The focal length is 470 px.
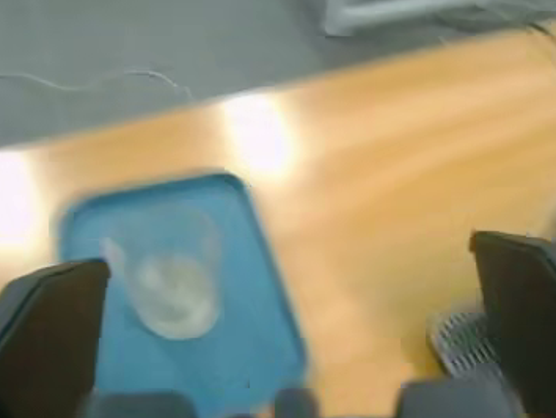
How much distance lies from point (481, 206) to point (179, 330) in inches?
12.06

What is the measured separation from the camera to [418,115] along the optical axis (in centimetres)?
53.0

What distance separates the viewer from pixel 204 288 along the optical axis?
1.256ft

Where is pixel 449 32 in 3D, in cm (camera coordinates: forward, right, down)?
(200.4, 68.8, -69.3)

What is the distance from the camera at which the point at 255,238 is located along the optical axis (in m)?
0.416

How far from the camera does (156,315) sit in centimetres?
36.6

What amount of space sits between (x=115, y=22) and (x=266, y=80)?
65.8cm

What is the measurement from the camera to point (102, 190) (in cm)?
42.8

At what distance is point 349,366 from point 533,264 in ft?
0.909

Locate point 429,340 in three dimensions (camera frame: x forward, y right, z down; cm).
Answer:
(34.4, 11.6, 9.9)

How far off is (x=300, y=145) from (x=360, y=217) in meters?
0.105

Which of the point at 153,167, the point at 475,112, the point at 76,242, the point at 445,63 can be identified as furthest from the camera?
the point at 445,63

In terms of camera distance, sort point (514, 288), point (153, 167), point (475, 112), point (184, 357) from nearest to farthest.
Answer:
point (514, 288)
point (184, 357)
point (153, 167)
point (475, 112)

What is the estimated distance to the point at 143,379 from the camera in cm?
33.2

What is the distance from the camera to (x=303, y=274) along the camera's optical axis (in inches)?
15.64

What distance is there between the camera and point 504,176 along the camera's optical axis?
1.576 feet

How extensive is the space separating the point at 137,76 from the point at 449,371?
167.7cm

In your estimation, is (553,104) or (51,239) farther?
(553,104)

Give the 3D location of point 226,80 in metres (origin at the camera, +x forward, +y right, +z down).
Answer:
(1.773, -0.181, -0.446)

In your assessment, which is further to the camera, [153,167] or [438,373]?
[153,167]

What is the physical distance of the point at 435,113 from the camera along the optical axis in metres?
0.534

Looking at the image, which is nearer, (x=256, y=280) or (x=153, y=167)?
(x=256, y=280)

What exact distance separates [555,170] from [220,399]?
1.334 feet
